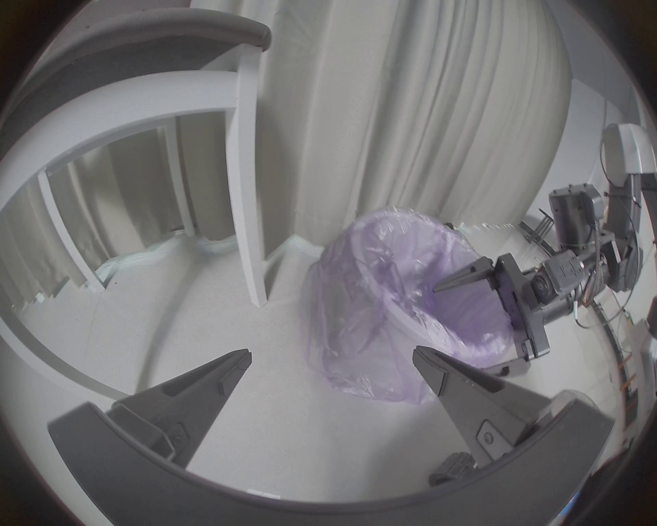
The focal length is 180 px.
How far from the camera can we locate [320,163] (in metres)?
0.392

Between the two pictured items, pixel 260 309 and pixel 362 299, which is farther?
pixel 260 309

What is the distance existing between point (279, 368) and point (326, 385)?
0.306 ft

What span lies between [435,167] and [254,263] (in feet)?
2.169

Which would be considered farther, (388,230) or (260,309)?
(260,309)

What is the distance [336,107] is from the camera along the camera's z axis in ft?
0.994

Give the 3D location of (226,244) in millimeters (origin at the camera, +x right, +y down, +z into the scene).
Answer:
(-310, -60, 499)

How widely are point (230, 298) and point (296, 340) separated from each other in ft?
0.594

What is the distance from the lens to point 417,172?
17.94 inches

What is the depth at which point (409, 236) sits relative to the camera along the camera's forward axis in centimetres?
29.4

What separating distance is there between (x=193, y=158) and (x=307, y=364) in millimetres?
508

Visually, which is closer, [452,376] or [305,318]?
[452,376]

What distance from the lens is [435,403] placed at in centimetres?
27.4

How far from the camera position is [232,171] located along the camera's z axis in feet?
0.585

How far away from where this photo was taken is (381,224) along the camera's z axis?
262 millimetres

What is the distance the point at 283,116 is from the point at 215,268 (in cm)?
39.7

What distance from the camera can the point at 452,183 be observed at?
2.094 feet

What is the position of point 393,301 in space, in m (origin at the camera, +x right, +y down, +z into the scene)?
(0.056, 0.032, 0.145)

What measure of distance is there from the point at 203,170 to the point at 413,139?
0.520 metres

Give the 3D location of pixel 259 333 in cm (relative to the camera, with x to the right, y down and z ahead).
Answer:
(-13.8, 14.2, 33.6)

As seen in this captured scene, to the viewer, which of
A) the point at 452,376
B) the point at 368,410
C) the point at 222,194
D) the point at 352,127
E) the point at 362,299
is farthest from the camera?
the point at 222,194

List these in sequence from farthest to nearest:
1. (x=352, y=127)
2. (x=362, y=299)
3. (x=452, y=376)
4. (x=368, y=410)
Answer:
(x=352, y=127) → (x=368, y=410) → (x=362, y=299) → (x=452, y=376)

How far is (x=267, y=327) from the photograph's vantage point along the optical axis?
1.146 feet
